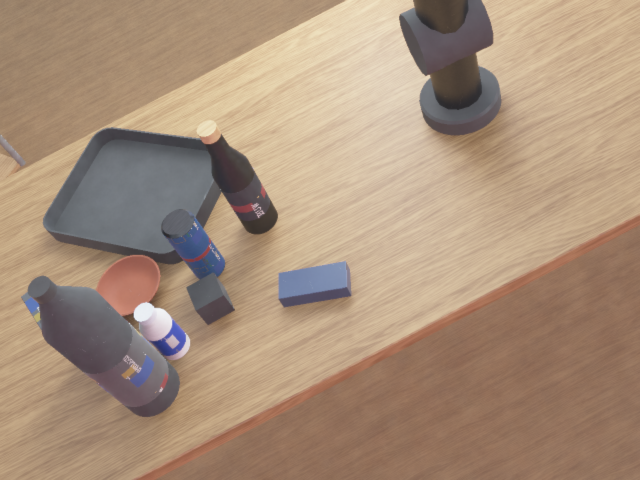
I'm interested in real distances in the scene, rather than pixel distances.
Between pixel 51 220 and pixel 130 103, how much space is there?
4.101 ft

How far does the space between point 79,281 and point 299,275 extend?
0.405 metres

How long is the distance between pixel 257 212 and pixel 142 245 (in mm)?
230

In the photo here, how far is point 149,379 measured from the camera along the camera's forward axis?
3.751 ft

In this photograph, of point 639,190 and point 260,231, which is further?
point 260,231

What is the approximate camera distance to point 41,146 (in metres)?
2.644

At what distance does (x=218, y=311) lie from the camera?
1.251 meters

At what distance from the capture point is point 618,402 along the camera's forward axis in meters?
1.692

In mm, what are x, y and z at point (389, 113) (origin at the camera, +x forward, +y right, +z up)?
(1399, 118, 215)

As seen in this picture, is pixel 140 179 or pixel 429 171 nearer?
pixel 429 171

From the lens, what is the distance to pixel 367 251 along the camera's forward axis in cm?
125.7

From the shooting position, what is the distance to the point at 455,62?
123.1 cm

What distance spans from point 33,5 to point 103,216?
78.14 inches

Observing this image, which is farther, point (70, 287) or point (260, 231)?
point (260, 231)

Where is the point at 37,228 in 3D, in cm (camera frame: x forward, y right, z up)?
(148.5, -51.0, 2.1)

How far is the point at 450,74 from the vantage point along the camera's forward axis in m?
1.250

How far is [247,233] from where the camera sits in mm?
1342

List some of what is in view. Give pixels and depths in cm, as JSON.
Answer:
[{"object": "block", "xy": [210, 298], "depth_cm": 123.1}, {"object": "tray", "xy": [132, 192], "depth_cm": 146.3}]
